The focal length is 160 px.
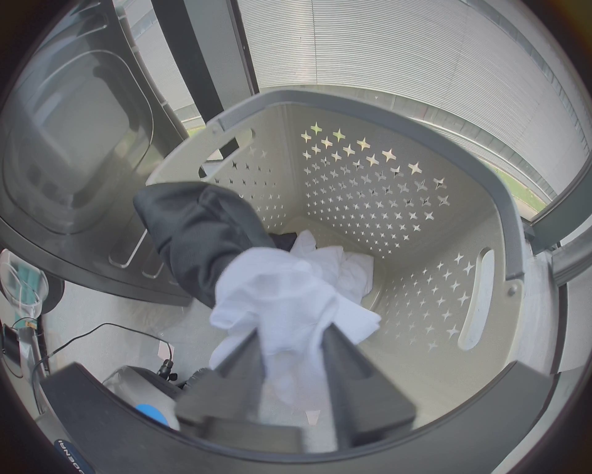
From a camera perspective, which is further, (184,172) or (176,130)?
(176,130)

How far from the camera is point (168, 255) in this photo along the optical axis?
0.515ft

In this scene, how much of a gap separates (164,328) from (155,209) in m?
0.417

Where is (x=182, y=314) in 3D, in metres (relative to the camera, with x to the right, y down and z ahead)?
(-0.315, 0.213, 0.361)

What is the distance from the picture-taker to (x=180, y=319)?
14.01 inches

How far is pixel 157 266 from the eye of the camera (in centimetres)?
30.9

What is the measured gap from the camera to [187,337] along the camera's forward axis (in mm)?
336

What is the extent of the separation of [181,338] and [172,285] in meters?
0.149

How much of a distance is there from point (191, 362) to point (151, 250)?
0.305 metres

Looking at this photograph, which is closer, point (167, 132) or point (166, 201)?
point (166, 201)

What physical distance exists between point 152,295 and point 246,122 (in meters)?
0.430

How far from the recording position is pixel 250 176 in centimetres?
29.3

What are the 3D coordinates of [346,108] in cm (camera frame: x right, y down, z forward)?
(6.9, -17.9, 17.8)

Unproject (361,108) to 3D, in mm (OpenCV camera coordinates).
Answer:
(85, -169, 166)

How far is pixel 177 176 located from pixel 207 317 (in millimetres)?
343

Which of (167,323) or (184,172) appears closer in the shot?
(184,172)

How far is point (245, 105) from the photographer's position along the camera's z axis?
20.2cm

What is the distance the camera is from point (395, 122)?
0.152 m

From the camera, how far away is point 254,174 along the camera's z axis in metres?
0.298

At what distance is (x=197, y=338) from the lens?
0.335 metres

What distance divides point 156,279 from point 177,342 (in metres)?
0.191
